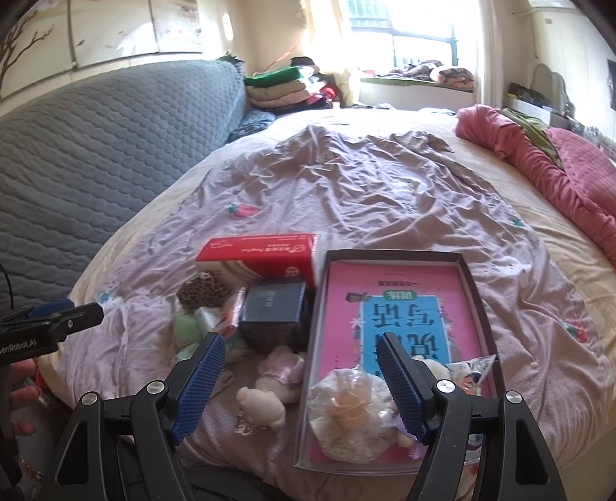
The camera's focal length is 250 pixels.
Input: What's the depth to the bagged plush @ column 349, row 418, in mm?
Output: ~177 millimeters
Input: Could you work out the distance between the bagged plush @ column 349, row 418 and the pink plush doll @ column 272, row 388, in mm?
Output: ~93 millimeters
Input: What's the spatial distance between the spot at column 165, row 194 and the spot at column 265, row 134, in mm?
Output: ~653 millimeters
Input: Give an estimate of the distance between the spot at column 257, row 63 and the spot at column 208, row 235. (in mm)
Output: ~2616 millimeters
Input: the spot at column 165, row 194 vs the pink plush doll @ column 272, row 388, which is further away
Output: The spot at column 165, row 194
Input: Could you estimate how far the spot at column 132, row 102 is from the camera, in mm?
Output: ~669 millimeters
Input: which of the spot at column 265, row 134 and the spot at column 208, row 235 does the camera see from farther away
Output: The spot at column 265, row 134
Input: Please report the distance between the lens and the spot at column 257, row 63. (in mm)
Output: ~2168 millimeters
